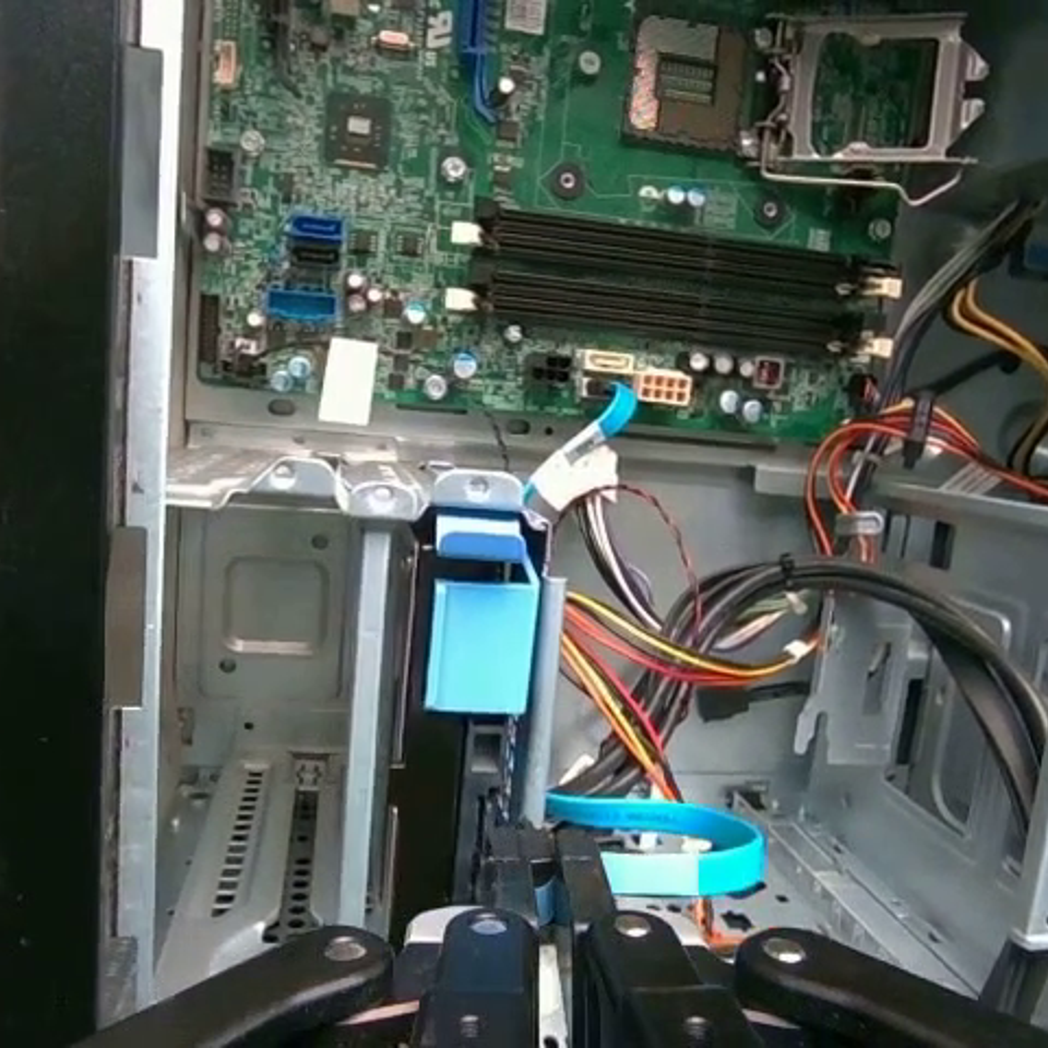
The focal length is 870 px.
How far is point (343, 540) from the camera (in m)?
0.315
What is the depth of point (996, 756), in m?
0.233
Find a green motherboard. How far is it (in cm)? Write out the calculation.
Location: (374, 125)
Edges: (199, 190), (891, 227)
Size in pixels = √((891 - 199)² + (227 - 190)²) = 693 px
Actual size ≈ 24.2 cm
Distance = focal length · actual size / size in pixels = 870 · 24.2 / 693 = 30.4 cm
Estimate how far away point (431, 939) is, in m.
0.115
